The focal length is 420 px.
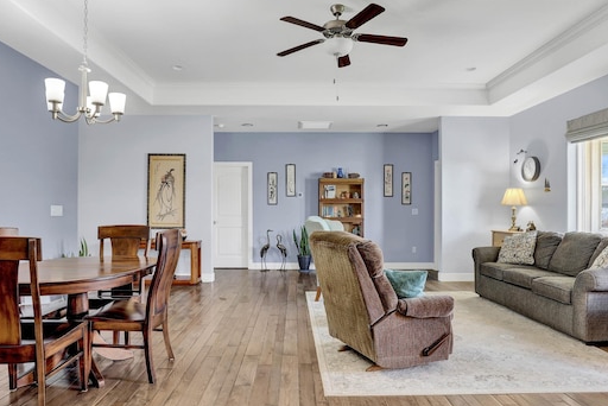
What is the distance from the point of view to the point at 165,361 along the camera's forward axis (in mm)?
2966

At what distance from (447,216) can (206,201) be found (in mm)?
3690

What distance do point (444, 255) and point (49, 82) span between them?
5581mm

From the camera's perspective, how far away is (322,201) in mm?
7576

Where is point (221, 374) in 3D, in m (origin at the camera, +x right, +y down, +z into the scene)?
(-0.56, 1.15, 2.74)

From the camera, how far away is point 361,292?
2695mm

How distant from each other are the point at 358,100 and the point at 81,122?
399 centimetres

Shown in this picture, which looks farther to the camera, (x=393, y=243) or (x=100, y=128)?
(x=393, y=243)

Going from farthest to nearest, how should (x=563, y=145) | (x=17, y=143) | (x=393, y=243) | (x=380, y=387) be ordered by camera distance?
1. (x=393, y=243)
2. (x=563, y=145)
3. (x=17, y=143)
4. (x=380, y=387)

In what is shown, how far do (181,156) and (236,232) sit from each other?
6.63 ft

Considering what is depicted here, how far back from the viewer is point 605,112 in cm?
447

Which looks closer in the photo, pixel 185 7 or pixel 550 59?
pixel 185 7

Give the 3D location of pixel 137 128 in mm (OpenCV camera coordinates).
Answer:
(-2512, -1111, 6240)

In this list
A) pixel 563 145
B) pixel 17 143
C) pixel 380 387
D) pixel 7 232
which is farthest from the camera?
pixel 563 145

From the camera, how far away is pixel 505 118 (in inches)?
257

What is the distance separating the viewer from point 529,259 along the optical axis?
476cm

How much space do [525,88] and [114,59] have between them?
4753mm

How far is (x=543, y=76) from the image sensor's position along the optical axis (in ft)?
15.2

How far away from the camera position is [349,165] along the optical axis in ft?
25.3

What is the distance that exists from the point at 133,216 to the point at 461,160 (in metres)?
5.07

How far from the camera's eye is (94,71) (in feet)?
14.7

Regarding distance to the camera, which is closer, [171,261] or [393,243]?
[171,261]

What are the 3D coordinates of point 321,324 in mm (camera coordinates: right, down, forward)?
(161, 1158, 3917)
